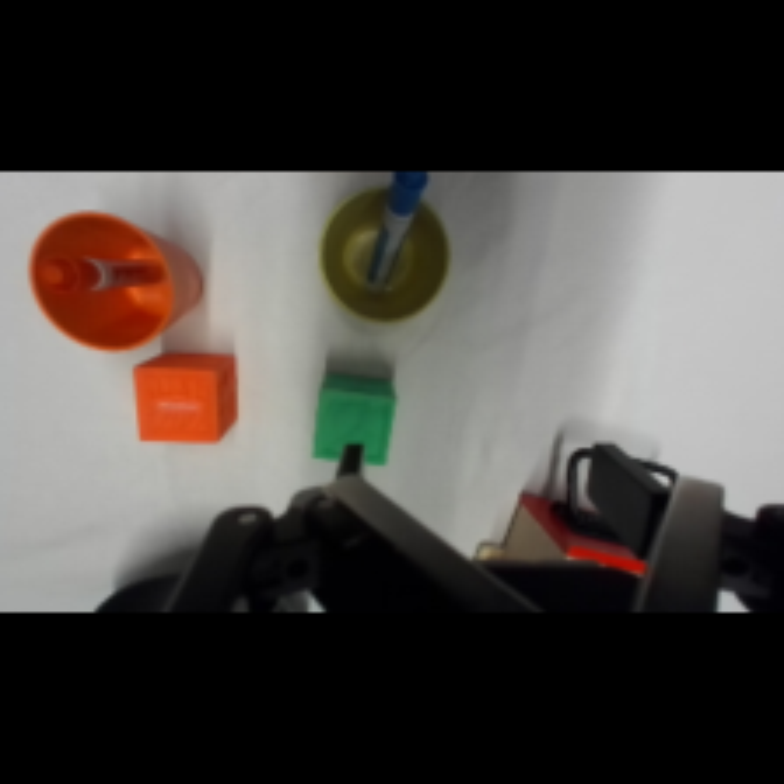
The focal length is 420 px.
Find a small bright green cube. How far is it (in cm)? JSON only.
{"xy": [355, 411], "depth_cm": 31.1}
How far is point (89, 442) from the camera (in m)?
0.36
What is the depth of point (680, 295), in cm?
36.3
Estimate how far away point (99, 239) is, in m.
0.28
